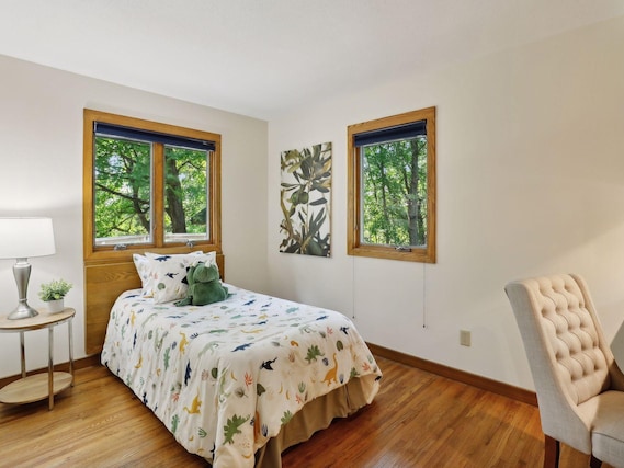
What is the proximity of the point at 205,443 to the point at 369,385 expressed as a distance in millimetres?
1065

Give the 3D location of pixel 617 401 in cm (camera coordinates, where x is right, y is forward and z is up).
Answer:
(128, 147, -70)

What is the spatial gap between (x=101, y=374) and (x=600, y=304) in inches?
140

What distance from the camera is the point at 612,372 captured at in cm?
164

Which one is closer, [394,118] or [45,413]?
[45,413]

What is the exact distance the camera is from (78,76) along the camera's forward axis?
2894mm

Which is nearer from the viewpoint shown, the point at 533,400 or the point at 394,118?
the point at 533,400

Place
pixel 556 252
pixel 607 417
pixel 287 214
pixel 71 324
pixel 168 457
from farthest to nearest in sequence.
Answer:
1. pixel 287 214
2. pixel 71 324
3. pixel 556 252
4. pixel 168 457
5. pixel 607 417

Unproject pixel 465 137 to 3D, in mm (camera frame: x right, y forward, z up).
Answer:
(1145, 2636, 719)

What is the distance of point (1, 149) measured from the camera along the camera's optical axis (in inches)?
101

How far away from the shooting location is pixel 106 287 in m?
3.04

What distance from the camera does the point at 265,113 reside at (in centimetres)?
396

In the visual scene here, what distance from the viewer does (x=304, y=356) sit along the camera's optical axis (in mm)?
1980

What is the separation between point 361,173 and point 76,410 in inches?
112

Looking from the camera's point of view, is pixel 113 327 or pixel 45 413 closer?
pixel 45 413

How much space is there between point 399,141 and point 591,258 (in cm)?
165

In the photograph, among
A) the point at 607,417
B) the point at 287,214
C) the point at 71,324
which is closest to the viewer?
the point at 607,417

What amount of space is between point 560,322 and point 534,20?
176cm

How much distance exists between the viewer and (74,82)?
2875mm

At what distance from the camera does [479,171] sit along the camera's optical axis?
8.42 ft

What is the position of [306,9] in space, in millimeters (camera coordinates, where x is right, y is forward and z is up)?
(-30, 2022, 1278)

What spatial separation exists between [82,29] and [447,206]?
276 centimetres

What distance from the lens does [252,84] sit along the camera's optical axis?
315cm
